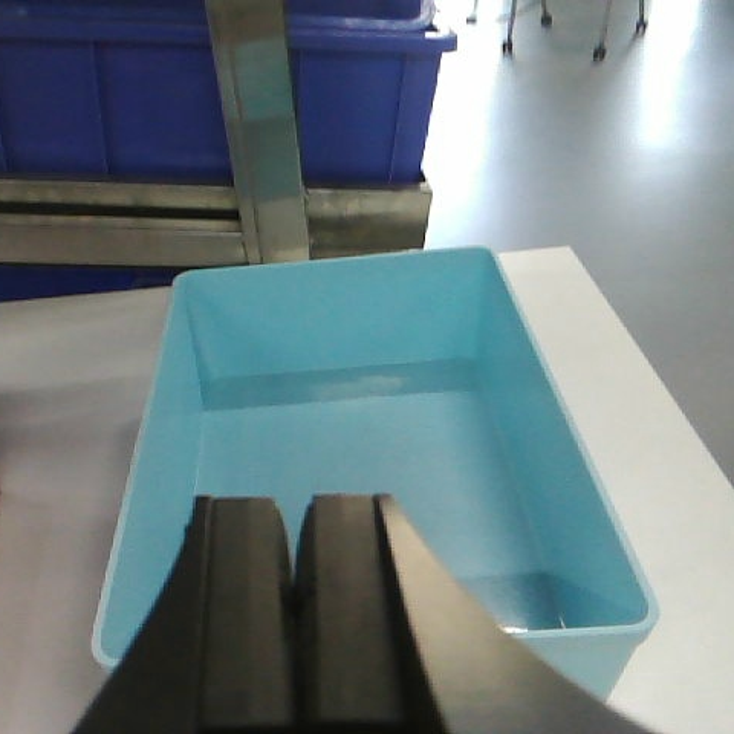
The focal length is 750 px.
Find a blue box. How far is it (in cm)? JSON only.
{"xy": [383, 373], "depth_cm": 61.2}
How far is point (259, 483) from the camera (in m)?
0.54
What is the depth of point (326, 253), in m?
0.80
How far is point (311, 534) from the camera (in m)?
0.10
